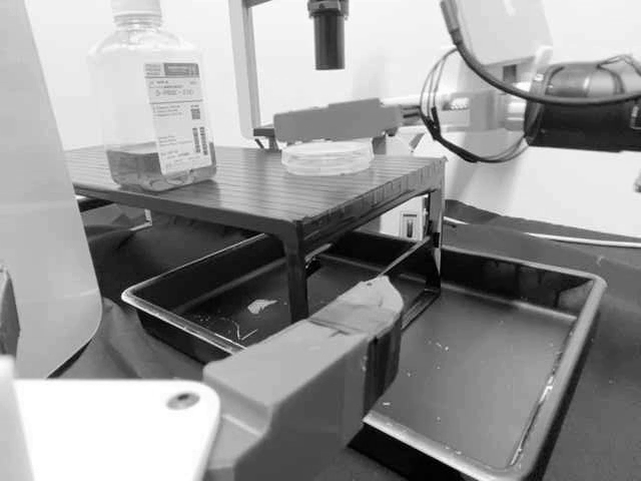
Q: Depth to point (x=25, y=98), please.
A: 34.5 cm.
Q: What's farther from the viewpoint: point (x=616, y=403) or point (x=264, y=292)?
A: Point (x=264, y=292).
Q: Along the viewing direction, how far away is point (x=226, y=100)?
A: 101.4 cm.
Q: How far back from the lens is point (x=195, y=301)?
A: 50.0 cm.
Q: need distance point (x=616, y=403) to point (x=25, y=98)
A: 48.9 cm.
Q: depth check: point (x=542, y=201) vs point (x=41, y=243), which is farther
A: Point (x=542, y=201).
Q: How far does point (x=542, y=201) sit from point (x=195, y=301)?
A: 57.4 cm.
